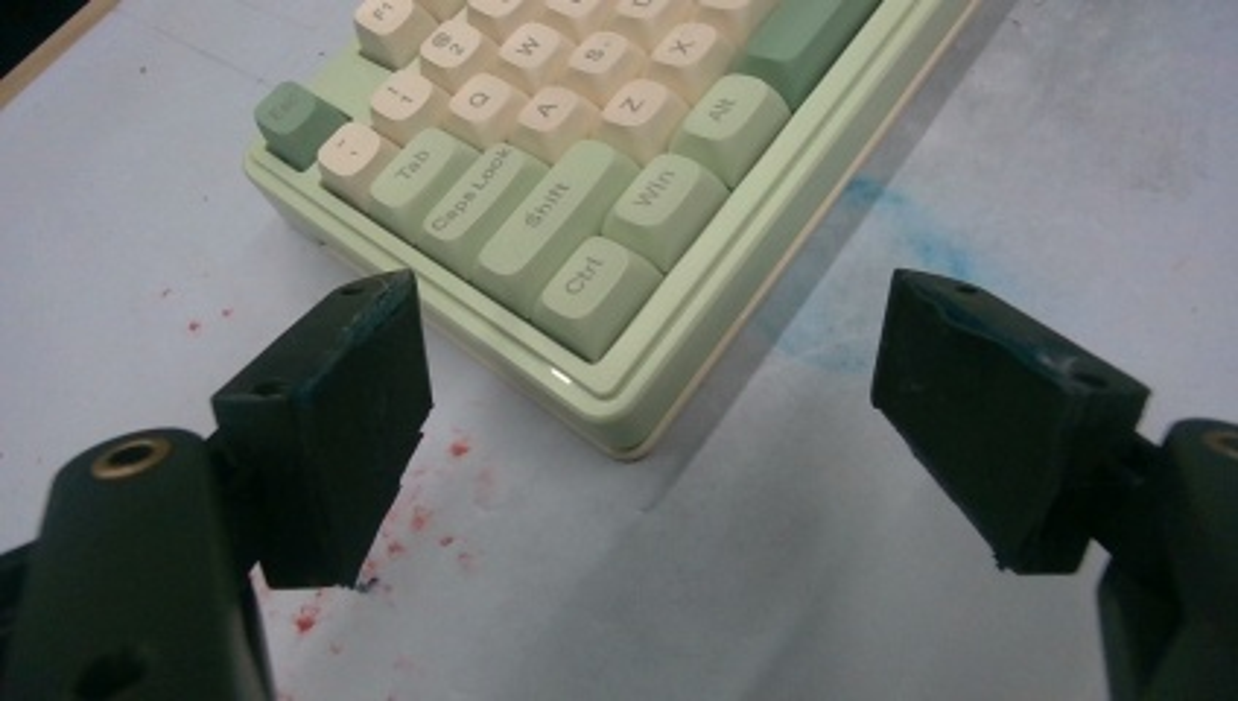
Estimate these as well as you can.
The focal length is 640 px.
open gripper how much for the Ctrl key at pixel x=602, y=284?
0.017 m

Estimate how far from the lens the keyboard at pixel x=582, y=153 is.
0.137 m

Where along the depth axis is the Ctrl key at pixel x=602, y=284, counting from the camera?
0.122 m

